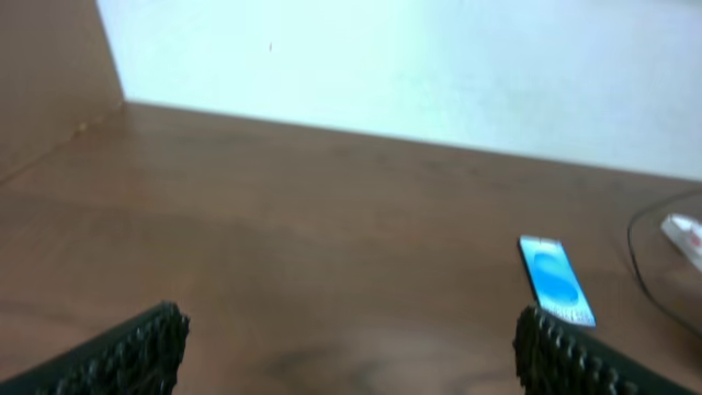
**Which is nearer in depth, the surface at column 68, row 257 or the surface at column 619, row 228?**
Between the surface at column 619, row 228 and the surface at column 68, row 257, the nearer to the camera turns out to be the surface at column 68, row 257.

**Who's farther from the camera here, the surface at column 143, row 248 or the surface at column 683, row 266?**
Of the surface at column 143, row 248 and the surface at column 683, row 266, the one with the larger depth is the surface at column 683, row 266.

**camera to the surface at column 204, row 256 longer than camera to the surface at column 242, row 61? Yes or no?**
No.

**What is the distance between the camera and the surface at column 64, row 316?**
Along the camera's viewing axis, the surface at column 64, row 316 is 0.411 metres out.

